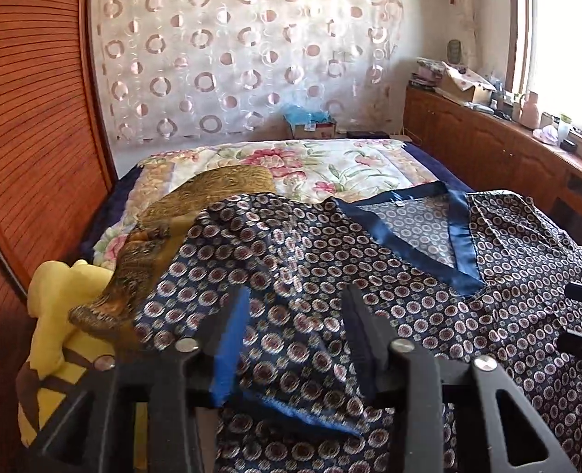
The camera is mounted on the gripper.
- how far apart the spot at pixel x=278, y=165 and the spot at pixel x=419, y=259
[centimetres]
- 93.5 cm
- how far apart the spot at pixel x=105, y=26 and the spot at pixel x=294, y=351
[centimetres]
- 220.6 cm
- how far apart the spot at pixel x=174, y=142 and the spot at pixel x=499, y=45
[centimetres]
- 250.1 cm
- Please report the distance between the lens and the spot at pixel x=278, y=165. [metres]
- 1.171 m
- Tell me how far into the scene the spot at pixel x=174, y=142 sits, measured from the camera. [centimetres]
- 187.8 cm
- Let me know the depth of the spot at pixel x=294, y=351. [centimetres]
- 19.0 cm
